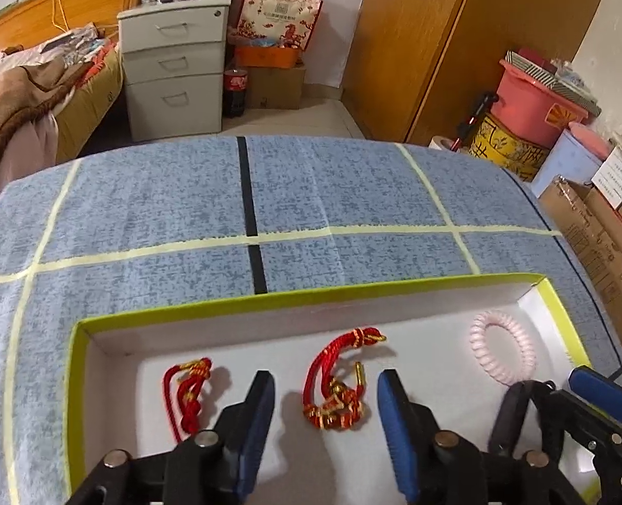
Checking: how far is the spot at pixel column 262, row 496 from my camera right now, in mm? 100
Does the camera see the spot at pixel column 135, row 148 at a greater distance than the spot at pixel column 375, row 450? yes
Between the spot at pixel column 293, row 395 and the spot at pixel column 262, row 496, what's the distance, in mm? 49
please estimate depth for the spot at pixel column 131, row 324
Use mm. 116
How far away does the spot at pixel column 293, row 395 sit from the point where this was shot, in mm? 132
Looking at this photo, what's the depth of the spot at pixel column 395, row 349, in mm? 155
Camera distance of the spot at pixel column 281, row 236, in mm? 196
